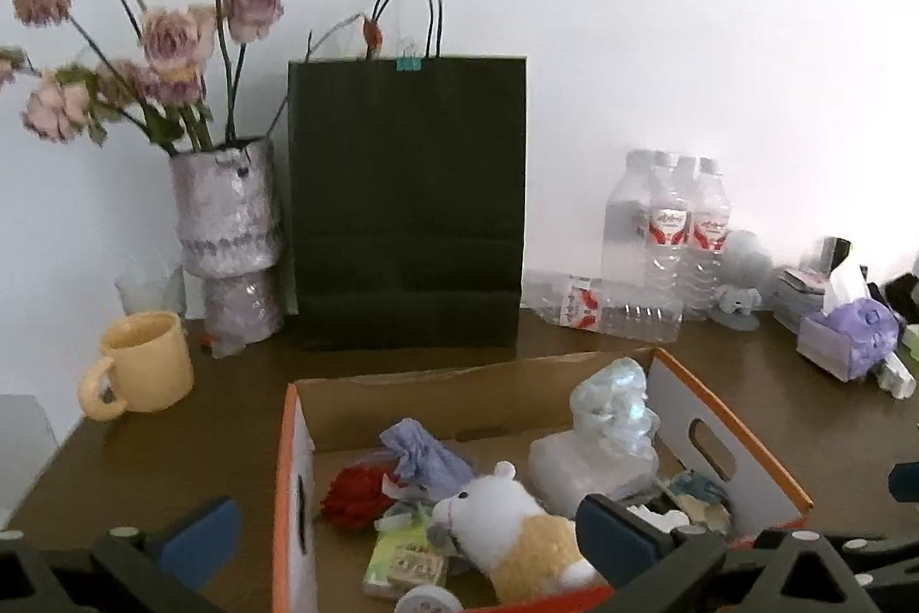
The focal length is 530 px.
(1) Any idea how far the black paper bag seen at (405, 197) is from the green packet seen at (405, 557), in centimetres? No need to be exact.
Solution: Approximately 38 cm.
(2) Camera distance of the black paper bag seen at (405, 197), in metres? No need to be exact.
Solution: Approximately 0.55 m.
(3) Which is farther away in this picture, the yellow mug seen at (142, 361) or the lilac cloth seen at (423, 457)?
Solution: The yellow mug.
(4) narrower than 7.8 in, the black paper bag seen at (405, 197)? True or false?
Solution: False.
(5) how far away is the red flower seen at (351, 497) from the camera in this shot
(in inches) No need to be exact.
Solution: Approximately 14 in.
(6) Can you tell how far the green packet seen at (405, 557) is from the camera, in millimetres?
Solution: Approximately 312 mm.
